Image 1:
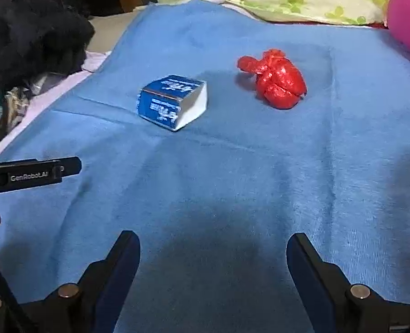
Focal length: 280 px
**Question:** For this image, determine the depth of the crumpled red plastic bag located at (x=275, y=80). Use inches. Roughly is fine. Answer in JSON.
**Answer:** {"value_in": 12}

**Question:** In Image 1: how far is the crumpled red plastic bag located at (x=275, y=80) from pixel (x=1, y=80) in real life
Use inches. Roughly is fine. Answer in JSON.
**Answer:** {"value_in": 25}

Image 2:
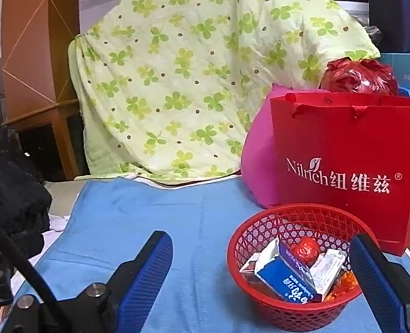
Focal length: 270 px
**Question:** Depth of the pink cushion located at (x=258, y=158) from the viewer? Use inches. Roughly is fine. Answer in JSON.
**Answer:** {"value_in": 32}

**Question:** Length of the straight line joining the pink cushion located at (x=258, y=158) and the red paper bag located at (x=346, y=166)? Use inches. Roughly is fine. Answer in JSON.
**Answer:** {"value_in": 14}

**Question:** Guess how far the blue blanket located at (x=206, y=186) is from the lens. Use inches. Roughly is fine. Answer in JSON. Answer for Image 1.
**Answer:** {"value_in": 10}

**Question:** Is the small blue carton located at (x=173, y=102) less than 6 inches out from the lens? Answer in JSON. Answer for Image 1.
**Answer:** {"value": false}

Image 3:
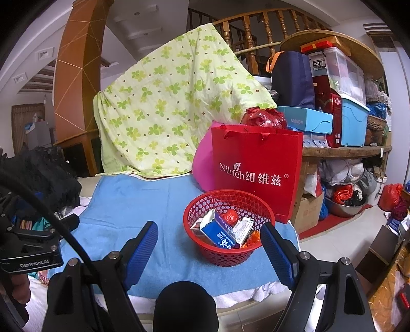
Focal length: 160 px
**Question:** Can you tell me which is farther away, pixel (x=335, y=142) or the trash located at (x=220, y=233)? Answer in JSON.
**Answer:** {"value": "pixel (x=335, y=142)"}

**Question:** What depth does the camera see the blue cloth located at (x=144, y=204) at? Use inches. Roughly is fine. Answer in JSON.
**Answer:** {"value_in": 29}

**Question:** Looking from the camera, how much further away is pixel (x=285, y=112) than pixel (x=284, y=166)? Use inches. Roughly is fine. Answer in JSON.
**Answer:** {"value_in": 10}

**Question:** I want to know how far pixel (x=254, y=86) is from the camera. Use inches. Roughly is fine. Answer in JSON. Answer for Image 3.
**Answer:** {"value_in": 31}

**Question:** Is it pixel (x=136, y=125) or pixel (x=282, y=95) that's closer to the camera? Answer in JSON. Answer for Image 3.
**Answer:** {"value": "pixel (x=282, y=95)"}

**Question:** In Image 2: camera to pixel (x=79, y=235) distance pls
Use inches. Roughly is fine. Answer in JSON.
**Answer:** {"value_in": 34}

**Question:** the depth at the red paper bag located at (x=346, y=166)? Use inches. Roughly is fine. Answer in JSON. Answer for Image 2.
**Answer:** {"value_in": 19}

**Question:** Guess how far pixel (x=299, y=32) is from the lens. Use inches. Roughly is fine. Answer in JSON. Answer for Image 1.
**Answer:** {"value_in": 22}

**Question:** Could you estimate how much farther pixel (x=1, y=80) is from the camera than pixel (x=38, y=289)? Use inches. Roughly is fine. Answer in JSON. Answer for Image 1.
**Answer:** {"value_in": 13}

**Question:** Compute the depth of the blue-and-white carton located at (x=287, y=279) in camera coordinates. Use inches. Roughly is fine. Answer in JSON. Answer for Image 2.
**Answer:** {"value_in": 13}

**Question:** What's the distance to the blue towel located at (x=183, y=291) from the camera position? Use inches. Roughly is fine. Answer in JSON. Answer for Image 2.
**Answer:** {"value_in": 21}

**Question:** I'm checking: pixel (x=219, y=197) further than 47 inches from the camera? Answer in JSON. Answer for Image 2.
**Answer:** {"value": false}

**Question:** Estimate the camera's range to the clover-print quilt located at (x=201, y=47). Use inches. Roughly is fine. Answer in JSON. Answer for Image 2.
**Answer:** {"value_in": 50}

